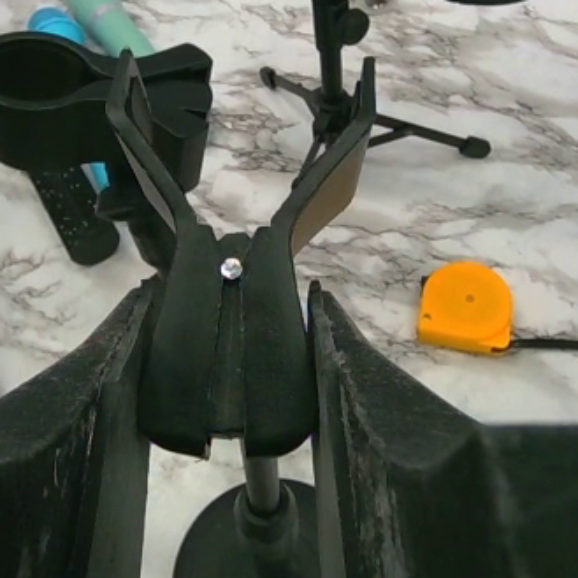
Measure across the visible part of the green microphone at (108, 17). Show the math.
True size ≈ 3.9 cm
Edge pixels: (89, 34), (122, 6)
Size in the image = √((122 − 89)² + (34 − 6)²) = 43 px
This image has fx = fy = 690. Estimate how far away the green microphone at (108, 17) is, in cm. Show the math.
Distance = focal length × true size ÷ size in the image = 690 × 3.9 ÷ 43 = 62.6 cm
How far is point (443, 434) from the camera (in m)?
0.075
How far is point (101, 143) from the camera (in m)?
0.278
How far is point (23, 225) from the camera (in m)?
0.536
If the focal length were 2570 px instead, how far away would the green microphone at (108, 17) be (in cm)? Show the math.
Distance = focal length × true size ÷ size in the image = 2570 × 3.9 ÷ 43 = 233.1 cm
